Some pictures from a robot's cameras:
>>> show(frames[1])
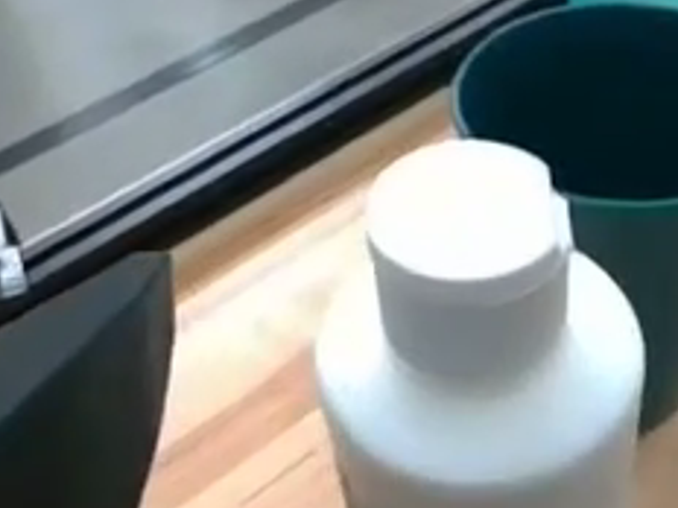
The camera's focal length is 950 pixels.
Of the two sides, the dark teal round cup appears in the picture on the right.
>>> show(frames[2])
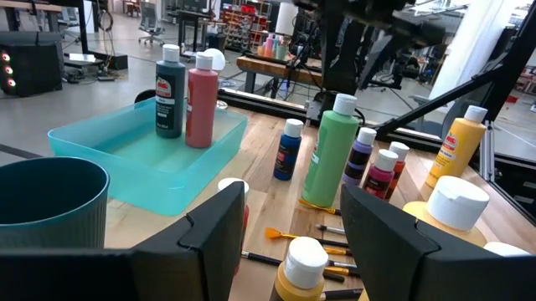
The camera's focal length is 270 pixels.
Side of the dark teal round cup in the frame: left.
